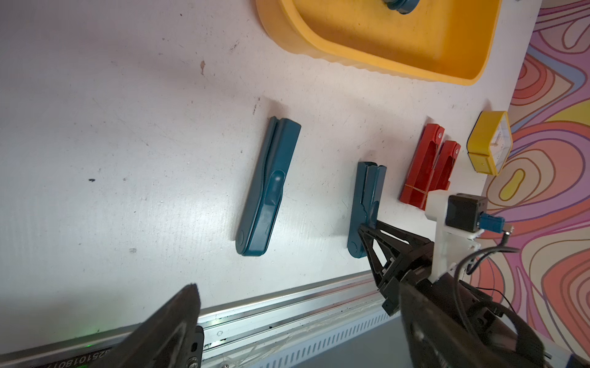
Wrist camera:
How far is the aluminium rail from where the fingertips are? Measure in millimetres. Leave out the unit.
234
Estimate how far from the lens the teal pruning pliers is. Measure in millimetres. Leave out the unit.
297
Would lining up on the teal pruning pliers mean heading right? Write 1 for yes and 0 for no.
1
